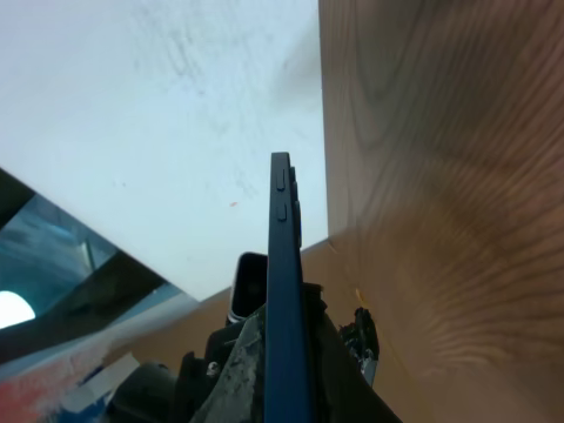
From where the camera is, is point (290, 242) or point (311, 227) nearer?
point (290, 242)

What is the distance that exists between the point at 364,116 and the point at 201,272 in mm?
515

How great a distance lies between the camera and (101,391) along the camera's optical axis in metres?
0.825

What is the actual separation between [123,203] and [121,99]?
0.574ft

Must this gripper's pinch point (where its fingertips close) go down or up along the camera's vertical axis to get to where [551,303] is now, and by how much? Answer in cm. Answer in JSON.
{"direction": "down", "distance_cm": 2.6}

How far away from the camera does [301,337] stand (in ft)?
0.249

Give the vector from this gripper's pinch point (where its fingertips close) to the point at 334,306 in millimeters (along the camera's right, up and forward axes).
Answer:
(122, -185, 792)

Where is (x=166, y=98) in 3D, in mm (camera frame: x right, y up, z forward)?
(-120, 118, 393)

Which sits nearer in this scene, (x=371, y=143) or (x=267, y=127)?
(x=371, y=143)

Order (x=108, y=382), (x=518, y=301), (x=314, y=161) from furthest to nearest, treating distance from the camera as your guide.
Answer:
(x=108, y=382) → (x=314, y=161) → (x=518, y=301)

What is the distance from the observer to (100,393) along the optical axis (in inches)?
32.39

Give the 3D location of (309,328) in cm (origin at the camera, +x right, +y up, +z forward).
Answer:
(0.6, -2.5, 8.3)

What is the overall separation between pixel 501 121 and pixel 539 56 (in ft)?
0.154

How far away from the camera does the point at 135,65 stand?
0.348 meters

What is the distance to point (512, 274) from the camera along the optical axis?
0.276 m

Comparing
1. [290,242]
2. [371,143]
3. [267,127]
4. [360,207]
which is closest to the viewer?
[290,242]

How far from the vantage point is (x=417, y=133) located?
12.23 inches

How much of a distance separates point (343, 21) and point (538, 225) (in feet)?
0.758

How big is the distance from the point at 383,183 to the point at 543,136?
9.32 inches

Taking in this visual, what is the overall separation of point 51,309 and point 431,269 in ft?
2.926

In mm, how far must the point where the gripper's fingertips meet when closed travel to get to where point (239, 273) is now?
144

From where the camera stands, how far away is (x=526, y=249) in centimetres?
25.0

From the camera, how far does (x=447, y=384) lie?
55.9 cm

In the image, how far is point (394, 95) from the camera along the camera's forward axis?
0.317m

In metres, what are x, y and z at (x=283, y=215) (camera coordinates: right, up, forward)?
(0.001, -0.001, 0.123)

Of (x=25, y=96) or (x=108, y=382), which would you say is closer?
(x=25, y=96)

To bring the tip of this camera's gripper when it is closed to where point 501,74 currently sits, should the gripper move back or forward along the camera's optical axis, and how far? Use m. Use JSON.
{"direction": "forward", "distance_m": 0.107}
